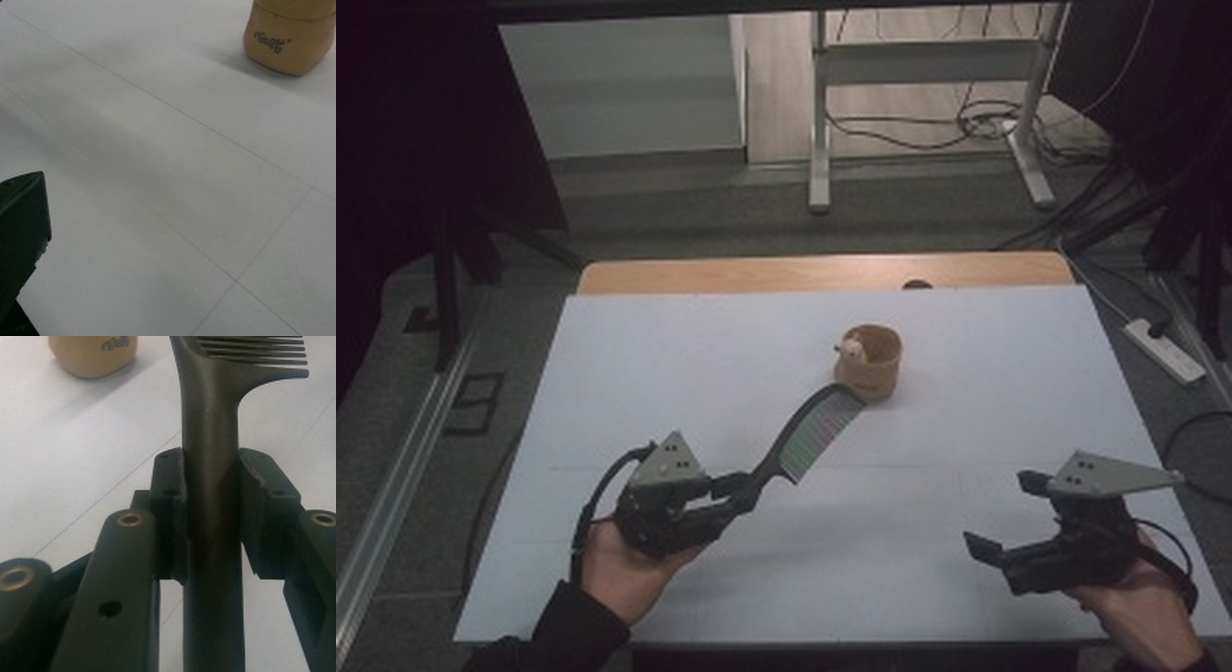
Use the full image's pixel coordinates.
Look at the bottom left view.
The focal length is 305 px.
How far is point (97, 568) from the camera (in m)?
0.062
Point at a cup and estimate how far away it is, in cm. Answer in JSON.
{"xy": [93, 354], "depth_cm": 27.2}
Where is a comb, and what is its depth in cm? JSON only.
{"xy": [212, 476], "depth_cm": 9.3}
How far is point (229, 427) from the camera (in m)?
0.096
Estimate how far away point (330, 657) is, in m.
0.059
